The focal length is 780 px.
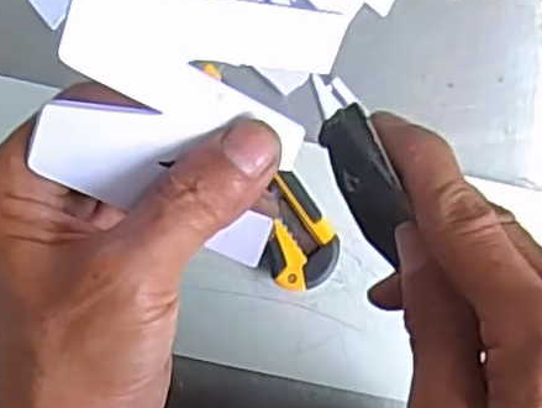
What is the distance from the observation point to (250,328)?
0.465 metres

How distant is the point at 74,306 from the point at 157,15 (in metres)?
0.085

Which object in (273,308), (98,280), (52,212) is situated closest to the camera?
(98,280)

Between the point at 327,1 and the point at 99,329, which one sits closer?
the point at 99,329

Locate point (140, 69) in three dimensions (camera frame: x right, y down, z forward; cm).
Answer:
(-3.8, -3.9, 22.9)

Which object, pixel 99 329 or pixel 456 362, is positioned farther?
pixel 456 362

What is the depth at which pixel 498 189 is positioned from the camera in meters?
0.480

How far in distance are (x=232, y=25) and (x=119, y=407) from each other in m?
0.117

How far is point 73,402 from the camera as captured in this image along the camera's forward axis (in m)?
0.216

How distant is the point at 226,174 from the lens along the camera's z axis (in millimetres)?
232

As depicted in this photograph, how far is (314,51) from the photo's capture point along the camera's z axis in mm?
242

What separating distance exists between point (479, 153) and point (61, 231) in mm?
315

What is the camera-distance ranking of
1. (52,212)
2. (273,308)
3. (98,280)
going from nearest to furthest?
(98,280) < (52,212) < (273,308)

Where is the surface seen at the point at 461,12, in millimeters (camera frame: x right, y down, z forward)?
(110, -111, 480)

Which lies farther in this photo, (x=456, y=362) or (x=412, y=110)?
(x=412, y=110)

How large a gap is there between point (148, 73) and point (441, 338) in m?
0.119

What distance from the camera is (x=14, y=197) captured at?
22.6 centimetres

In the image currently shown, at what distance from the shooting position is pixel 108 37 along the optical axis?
22.3 centimetres

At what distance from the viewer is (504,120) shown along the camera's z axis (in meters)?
0.481

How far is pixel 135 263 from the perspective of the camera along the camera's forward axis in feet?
0.696

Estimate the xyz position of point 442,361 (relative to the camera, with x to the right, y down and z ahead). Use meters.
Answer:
(0.052, 0.048, 0.241)

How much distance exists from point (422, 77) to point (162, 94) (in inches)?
10.82
